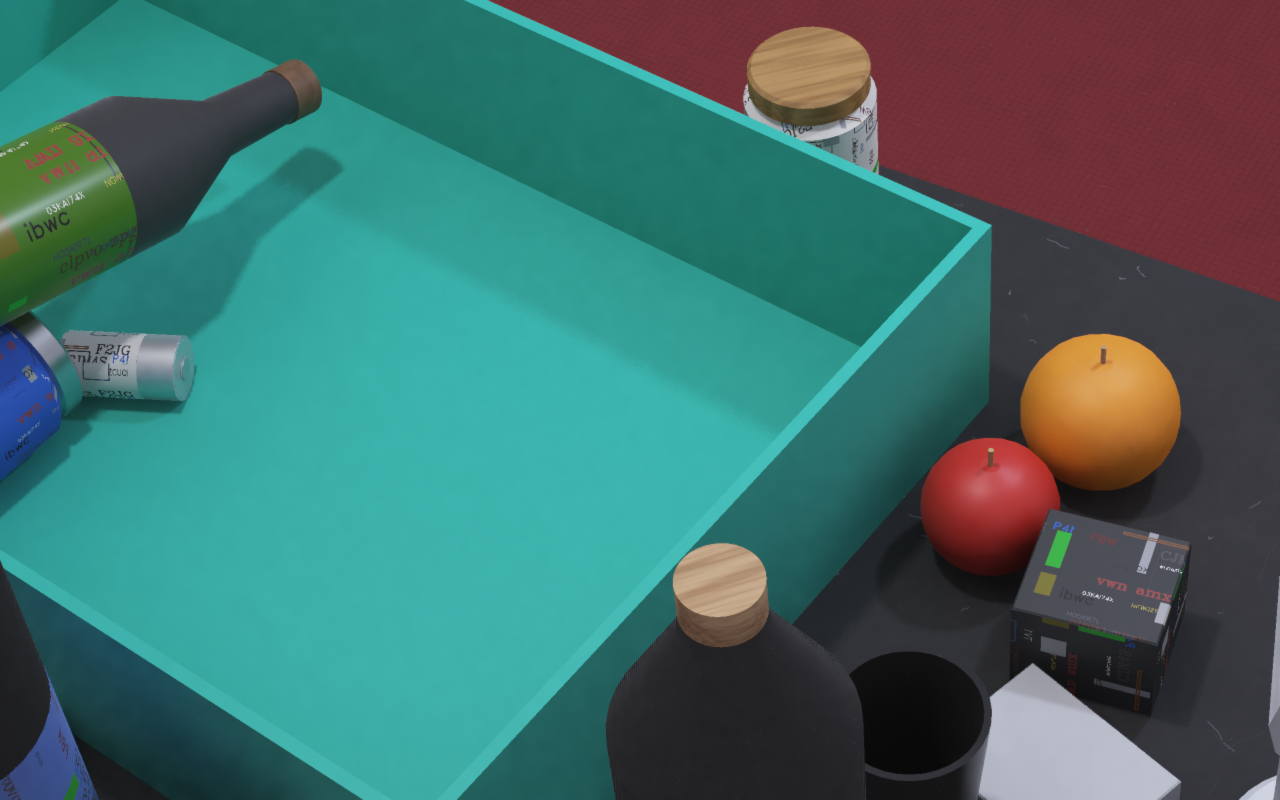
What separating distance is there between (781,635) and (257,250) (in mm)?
622

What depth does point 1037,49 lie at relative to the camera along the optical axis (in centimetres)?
292.6

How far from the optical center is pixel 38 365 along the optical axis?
1.305m

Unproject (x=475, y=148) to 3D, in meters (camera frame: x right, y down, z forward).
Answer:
(-0.089, -0.136, 1.458)

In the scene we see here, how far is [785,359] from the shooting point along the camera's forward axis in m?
1.348

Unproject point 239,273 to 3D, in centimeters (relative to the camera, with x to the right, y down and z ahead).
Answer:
(-21.1, -6.7, 142.2)

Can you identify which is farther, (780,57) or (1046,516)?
(780,57)

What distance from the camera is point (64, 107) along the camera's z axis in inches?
60.05

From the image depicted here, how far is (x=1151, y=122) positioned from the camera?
283.3cm

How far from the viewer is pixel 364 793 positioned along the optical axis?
1051mm

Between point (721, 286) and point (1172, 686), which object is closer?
point (1172, 686)

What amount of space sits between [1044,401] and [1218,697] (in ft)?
0.513

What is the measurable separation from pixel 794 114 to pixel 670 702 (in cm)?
46.9

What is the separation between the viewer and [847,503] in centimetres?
123.3

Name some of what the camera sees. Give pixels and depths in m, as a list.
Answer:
- battery (132, 364): 1.343 m

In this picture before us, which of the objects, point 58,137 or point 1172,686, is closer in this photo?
point 1172,686

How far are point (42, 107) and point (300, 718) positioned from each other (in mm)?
471

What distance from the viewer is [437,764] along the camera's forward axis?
3.938ft
